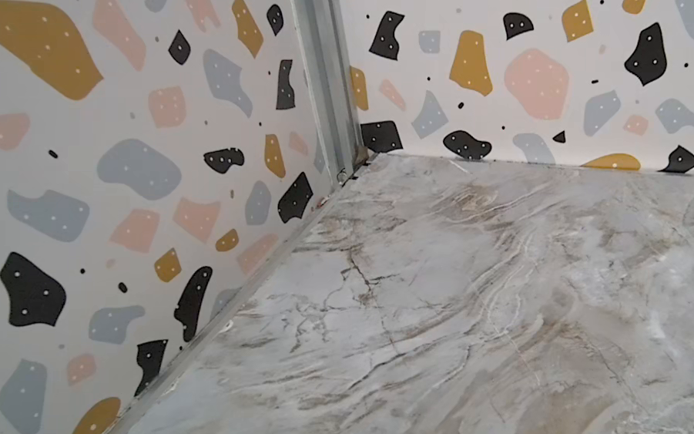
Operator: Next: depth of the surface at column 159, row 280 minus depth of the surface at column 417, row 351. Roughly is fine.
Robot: Around 103 millimeters
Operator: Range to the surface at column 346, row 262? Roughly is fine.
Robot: Around 385 millimeters
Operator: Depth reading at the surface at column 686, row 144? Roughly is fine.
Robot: Around 427 millimeters
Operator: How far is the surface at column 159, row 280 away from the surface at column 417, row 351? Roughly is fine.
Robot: Around 202 millimeters
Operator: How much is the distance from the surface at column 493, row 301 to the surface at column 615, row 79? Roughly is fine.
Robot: Around 244 millimeters
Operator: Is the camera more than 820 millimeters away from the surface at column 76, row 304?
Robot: No
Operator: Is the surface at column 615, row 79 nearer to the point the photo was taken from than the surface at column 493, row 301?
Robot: No
